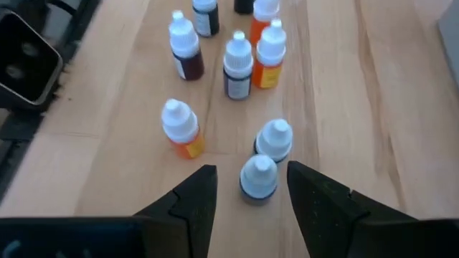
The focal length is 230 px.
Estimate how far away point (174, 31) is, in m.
0.135
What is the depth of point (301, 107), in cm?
15.9
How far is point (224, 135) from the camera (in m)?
0.151
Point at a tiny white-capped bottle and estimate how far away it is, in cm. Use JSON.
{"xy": [259, 179], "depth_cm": 9.9}
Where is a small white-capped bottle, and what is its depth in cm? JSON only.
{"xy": [238, 59], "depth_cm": 13.0}
